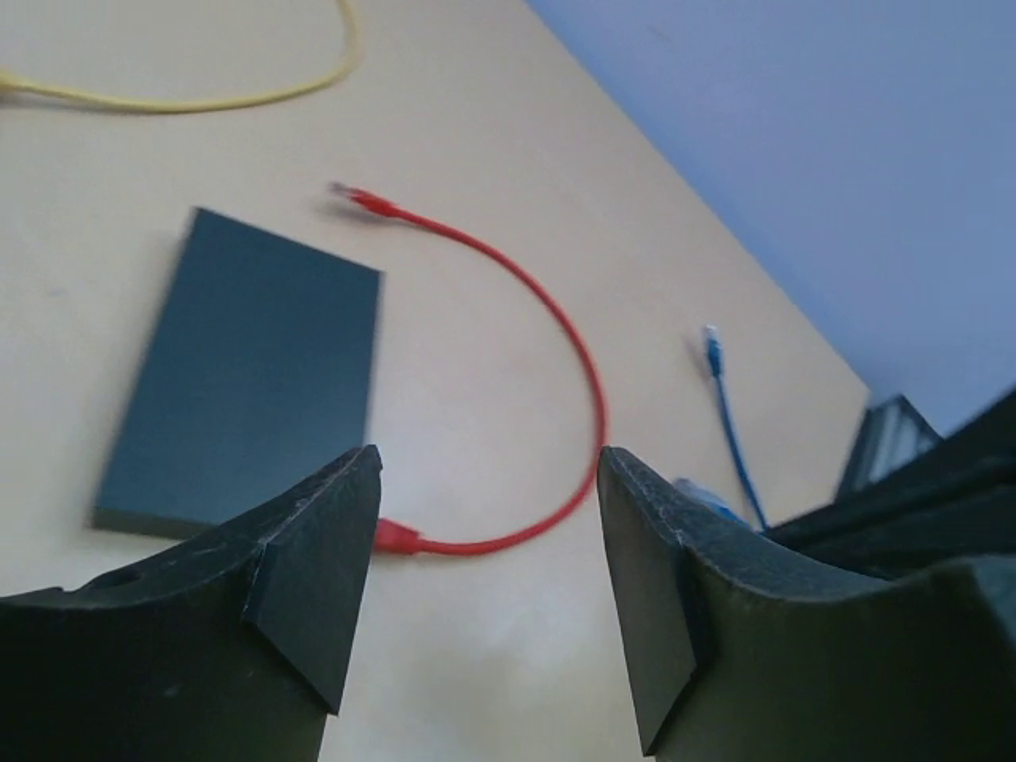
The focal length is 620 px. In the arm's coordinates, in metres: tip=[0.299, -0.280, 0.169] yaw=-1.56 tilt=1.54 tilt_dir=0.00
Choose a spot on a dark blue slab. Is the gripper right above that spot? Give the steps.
Dark blue slab: pixel (251, 392)
Going straight down, the gripper lands at: (310, 628)
Error right in the image ~ -0.050 m
Error up in the image ~ 0.087 m
Image right, in the arm's axes = (cos(yaw), sin(yaw)) = (cos(-1.56), sin(-1.56)) = (0.011, -1.000)
Image up, in the arm's axes = (-sin(yaw), cos(yaw)) = (1.000, 0.011)
Move = error right * image right + error up * image up = -0.050 * (0.011, -1.000) + 0.087 * (1.000, 0.011) = (0.086, 0.051) m
Goal = tip + move = (0.299, -0.280) + (0.086, 0.051) = (0.385, -0.229) m
Length of the move = sqrt(0.086**2 + 0.051**2) = 0.100 m
Lined up (within 0.02 m)? 0.100 >= 0.02, so no
